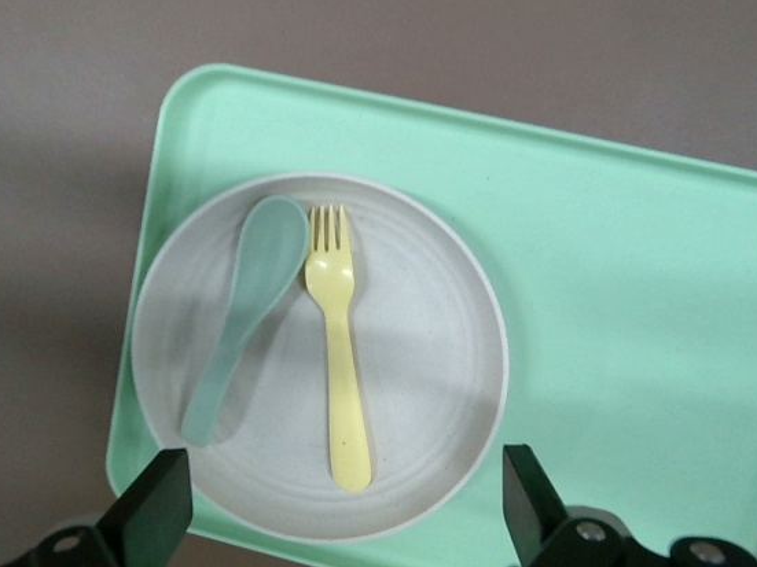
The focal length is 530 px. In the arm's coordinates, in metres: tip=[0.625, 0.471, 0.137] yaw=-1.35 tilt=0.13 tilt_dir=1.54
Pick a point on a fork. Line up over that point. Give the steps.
Fork: pixel (329, 264)
Going straight down, the gripper lands at: (391, 348)
Offset right in the image: about -0.031 m
Offset up in the image: about 0.049 m
Image right, in the arm's axes = (cos(yaw), sin(yaw)) = (cos(-1.35), sin(-1.35)) = (0.219, -0.976)
Image up, in the arm's axes = (-sin(yaw), cos(yaw)) = (0.976, 0.219)
Move = offset right * image right + offset up * image up = -0.031 * (0.219, -0.976) + 0.049 * (0.976, 0.219) = (0.041, 0.041) m
Goal = tip + move = (0.625, 0.471) + (0.041, 0.041) = (0.666, 0.512) m
Distance to move = sqrt(0.041^2 + 0.041^2) = 0.058 m
Already lined up (within 0.02 m)? 0.058 >= 0.02, so no
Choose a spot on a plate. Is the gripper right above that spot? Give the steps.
Plate: pixel (429, 339)
Going straight down, the gripper lands at: (391, 348)
Offset right in the image: about 0.022 m
Offset up in the image: about 0.005 m
Image right, in the arm's axes = (cos(yaw), sin(yaw)) = (cos(-1.35), sin(-1.35)) = (0.219, -0.976)
Image up, in the arm's axes = (-sin(yaw), cos(yaw)) = (0.976, 0.219)
Move = offset right * image right + offset up * image up = 0.022 * (0.219, -0.976) + 0.005 * (0.976, 0.219) = (0.010, -0.020) m
Goal = tip + move = (0.625, 0.471) + (0.010, -0.020) = (0.635, 0.451) m
Distance to move = sqrt(0.010^2 + (-0.020)^2) = 0.022 m
Lined up (within 0.02 m)? 0.022 >= 0.02, so no
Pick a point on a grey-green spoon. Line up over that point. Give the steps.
Grey-green spoon: pixel (274, 240)
Going straight down, the gripper lands at: (391, 348)
Offset right in the image: about -0.060 m
Offset up in the image: about 0.062 m
Image right, in the arm's axes = (cos(yaw), sin(yaw)) = (cos(-1.35), sin(-1.35)) = (0.219, -0.976)
Image up, in the arm's axes = (-sin(yaw), cos(yaw)) = (0.976, 0.219)
Move = offset right * image right + offset up * image up = -0.060 * (0.219, -0.976) + 0.062 * (0.976, 0.219) = (0.047, 0.072) m
Goal = tip + move = (0.625, 0.471) + (0.047, 0.072) = (0.672, 0.543) m
Distance to move = sqrt(0.047^2 + 0.072^2) = 0.086 m
Already lined up (within 0.02 m)? 0.086 >= 0.02, so no
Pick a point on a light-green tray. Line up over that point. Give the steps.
Light-green tray: pixel (656, 275)
Going straight down, the gripper lands at: (391, 348)
Offset right in the image: about 0.142 m
Offset up in the image: about 0.041 m
Image right, in the arm's axes = (cos(yaw), sin(yaw)) = (cos(-1.35), sin(-1.35)) = (0.219, -0.976)
Image up, in the arm's axes = (-sin(yaw), cos(yaw)) = (0.976, 0.219)
Move = offset right * image right + offset up * image up = 0.142 * (0.219, -0.976) + 0.041 * (0.976, 0.219) = (0.071, -0.130) m
Goal = tip + move = (0.625, 0.471) + (0.071, -0.130) = (0.696, 0.341) m
Distance to move = sqrt(0.071^2 + (-0.130)^2) = 0.148 m
Already lined up (within 0.02 m)? 0.148 >= 0.02, so no
